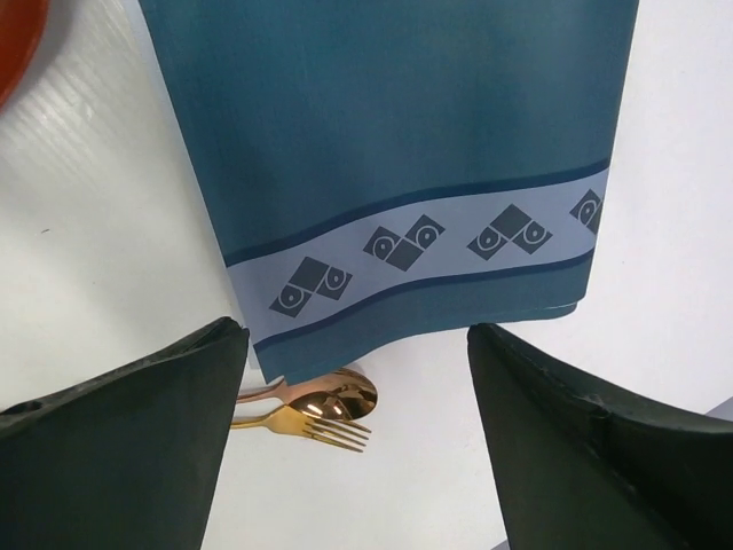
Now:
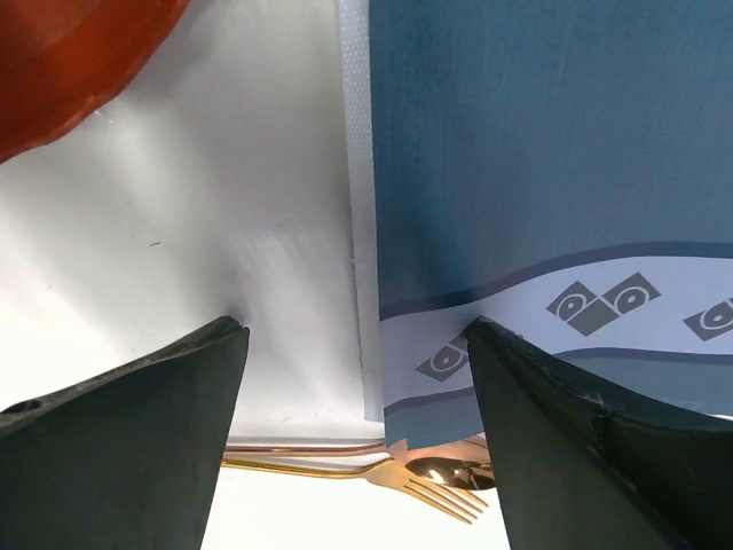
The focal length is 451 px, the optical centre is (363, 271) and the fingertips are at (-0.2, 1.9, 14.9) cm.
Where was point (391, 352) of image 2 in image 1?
[245, 294]
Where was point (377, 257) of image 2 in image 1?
[209, 217]
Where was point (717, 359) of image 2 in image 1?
[499, 273]
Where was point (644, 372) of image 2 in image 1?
[457, 294]
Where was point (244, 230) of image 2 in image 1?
[113, 213]
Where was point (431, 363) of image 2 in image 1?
[280, 302]
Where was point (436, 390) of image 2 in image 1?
[292, 325]
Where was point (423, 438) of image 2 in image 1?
[297, 374]
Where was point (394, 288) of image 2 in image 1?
[231, 239]
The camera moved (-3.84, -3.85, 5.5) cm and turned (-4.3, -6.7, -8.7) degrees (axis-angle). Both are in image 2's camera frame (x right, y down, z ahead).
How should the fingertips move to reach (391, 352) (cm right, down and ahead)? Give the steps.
In image 1: (245, 294)
Lens distortion: small
With the camera's turn undone = (245, 294) rotated by (4.3, 6.7, 8.7) degrees = (300, 246)
Parallax in y = 246 - 352 = -106 px
Pixels from centre = 246 - 271 = -25 px
Depth = (focal length * move down - pixels from centre * move ahead) / parallax = (451 * (-3.85) - (-25) * 5.5) / (-106) = (-1736.35 - (-137.5)) / (-106) = -1598.85 / (-106) = 15.1 cm
Right of the camera = (x - centre x) * depth / focal length = (391 - 363) * 15.1 / 451 = 0.9 cm
Down from the camera = (y - centre y) * depth / focal length = (352 - 271) * 15.1 / 451 = 2.7 cm
From the fingertips = (right, down, depth) - fingertips = (0.9, 2.7, 15.1) - (-0.2, 1.9, 14.9) = (1.1, 0.8, 0.2) cm
Between the fingers? yes
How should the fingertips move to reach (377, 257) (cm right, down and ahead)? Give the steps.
In image 1: (209, 217)
Lens distortion: small
With the camera's turn undone = (209, 217) rotated by (4.3, 6.7, 8.7) degrees = (276, 166)
Parallax in x = 276 - 377 = -101 px
Pixels from centre = 276 - 363 = -87 px
Depth = (focal length * move right - pixels from centre * move ahead) / parallax = (451 * (-3.84) - (-87) * 5.5) / (-101) = (-1731.84 - (-478.5)) / (-101) = -1253.34 / (-101) = 12.4 cm
Right of the camera = (x - centre x) * depth / focal length = (377 - 363) * 12.4 / 451 = 0.4 cm
Down from the camera = (y - centre y) * depth / focal length = (257 - 271) * 12.4 / 451 = -0.4 cm
From the fingertips = (right, down, depth) - fingertips = (0.4, -0.4, 12.4) - (-0.2, 1.9, 14.9) = (0.6, -2.3, -2.5) cm
Between the fingers? no
